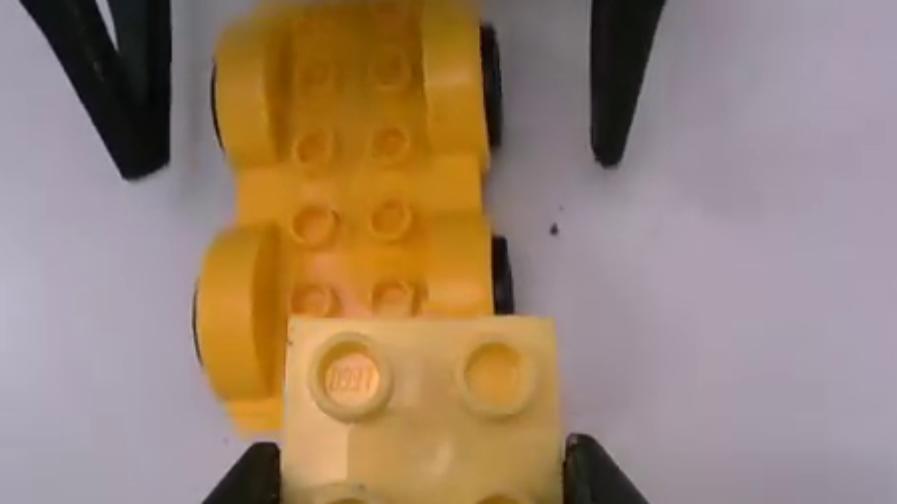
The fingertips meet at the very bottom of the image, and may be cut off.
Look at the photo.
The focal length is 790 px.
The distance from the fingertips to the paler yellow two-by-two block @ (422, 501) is 0.9 cm.
